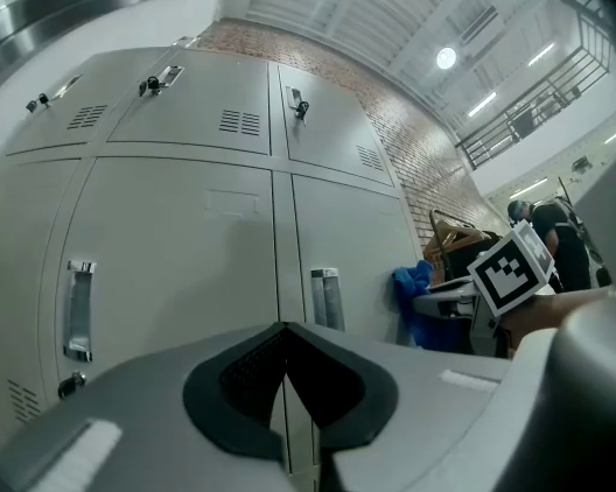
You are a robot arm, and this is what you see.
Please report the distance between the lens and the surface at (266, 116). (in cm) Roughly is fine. 28 cm from the camera.
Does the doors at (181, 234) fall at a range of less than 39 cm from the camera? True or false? True.
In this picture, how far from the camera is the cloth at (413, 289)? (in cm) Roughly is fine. Looks like 26 cm.
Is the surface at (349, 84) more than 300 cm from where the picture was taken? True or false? False.
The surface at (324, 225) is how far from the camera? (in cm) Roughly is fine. 25 cm.
